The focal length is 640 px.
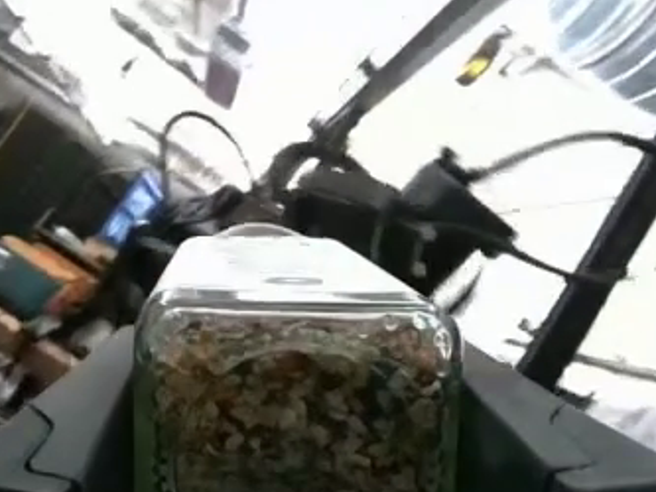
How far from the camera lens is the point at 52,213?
3.114 metres

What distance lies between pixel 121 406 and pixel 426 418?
40 millimetres

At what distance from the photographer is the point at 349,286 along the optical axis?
0.100 meters

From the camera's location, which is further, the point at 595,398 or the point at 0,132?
the point at 0,132

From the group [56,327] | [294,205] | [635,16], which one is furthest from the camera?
[635,16]

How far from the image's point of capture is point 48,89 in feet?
15.232

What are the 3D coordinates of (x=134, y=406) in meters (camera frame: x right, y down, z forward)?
(-0.026, 0.022, 0.083)

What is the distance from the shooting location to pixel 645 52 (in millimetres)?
2471

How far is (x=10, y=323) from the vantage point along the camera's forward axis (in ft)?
5.109

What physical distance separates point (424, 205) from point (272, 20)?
12.763ft

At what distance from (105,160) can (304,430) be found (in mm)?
4940

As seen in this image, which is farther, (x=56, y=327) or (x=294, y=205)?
(x=56, y=327)

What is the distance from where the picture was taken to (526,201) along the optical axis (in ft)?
13.611

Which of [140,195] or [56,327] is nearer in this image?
[56,327]

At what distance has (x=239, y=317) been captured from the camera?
0.086m

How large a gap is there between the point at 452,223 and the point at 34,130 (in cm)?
493.8

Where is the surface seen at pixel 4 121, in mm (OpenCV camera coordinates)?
(-2476, -968, 4573)

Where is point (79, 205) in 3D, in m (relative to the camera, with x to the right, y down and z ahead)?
(-1.281, -0.210, 3.145)

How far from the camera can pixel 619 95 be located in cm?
266.4

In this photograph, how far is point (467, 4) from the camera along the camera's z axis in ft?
6.636

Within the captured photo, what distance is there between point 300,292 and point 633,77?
109.89 inches

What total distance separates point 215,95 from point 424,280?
455.4 centimetres

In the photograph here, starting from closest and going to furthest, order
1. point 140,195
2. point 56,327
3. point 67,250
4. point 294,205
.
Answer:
1. point 294,205
2. point 56,327
3. point 67,250
4. point 140,195
